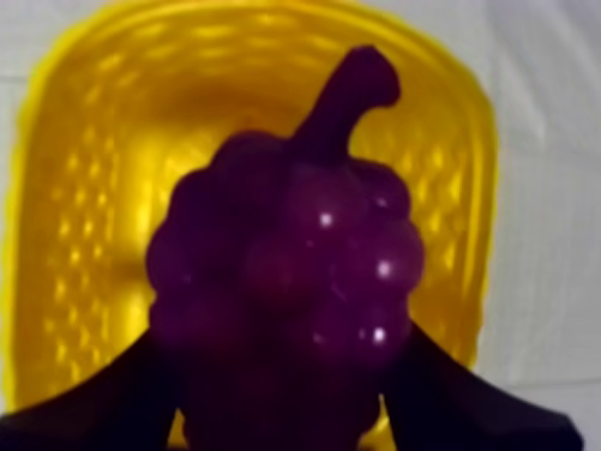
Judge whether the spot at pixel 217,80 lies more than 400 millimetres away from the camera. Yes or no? no
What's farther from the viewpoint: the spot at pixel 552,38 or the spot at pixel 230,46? the spot at pixel 552,38
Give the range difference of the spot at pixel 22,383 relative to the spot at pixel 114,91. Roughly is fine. Around -51 millimetres, I think.
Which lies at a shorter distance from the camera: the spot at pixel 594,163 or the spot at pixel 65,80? The spot at pixel 65,80 sits closer.
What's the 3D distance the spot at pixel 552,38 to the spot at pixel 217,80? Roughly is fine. I get 245 millimetres.
